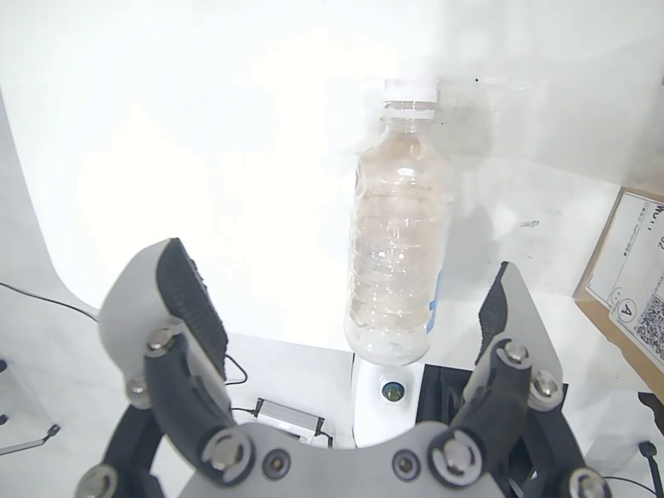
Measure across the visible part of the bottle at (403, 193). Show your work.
Physical size ~ 16.9 cm
Endpoints: (387, 364), (415, 80)
Size in pixels = sqrt((415 - 387)**2 + (364 - 80)**2) = 285 px
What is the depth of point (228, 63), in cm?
20.0
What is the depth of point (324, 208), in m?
0.23
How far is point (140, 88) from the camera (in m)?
0.21
